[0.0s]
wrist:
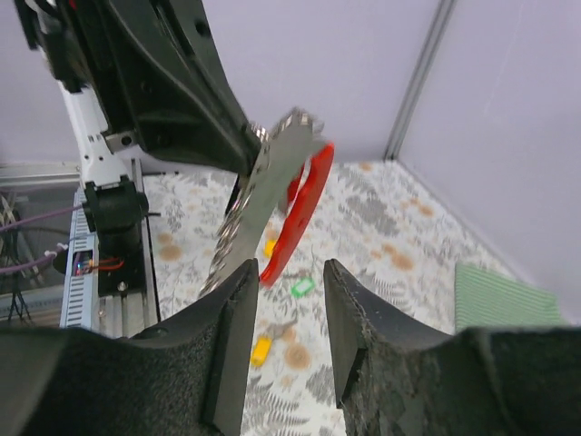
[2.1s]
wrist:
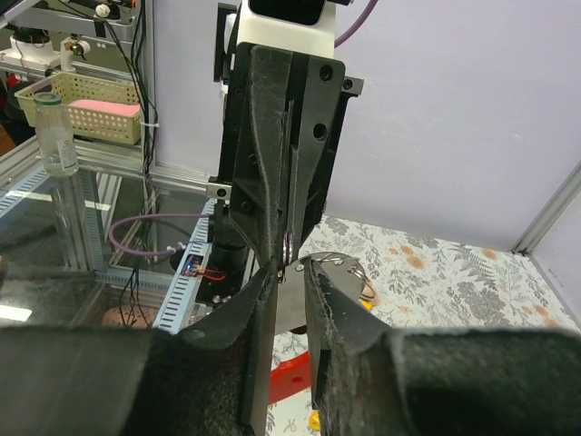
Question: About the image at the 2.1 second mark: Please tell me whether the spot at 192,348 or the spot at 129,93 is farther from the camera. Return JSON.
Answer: {"estimate": "spot at 129,93"}

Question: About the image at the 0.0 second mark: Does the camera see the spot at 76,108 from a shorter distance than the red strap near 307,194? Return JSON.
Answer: {"estimate": false}

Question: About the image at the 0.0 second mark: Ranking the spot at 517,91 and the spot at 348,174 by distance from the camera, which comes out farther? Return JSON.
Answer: {"estimate": "spot at 348,174"}

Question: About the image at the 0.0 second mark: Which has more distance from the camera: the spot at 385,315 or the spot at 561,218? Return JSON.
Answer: {"estimate": "spot at 561,218"}

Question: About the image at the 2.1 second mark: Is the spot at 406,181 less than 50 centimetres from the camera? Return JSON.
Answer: {"estimate": false}

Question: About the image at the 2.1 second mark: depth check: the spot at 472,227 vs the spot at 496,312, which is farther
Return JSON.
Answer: {"estimate": "spot at 472,227"}

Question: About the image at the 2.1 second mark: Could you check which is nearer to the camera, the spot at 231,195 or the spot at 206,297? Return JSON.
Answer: {"estimate": "spot at 231,195"}

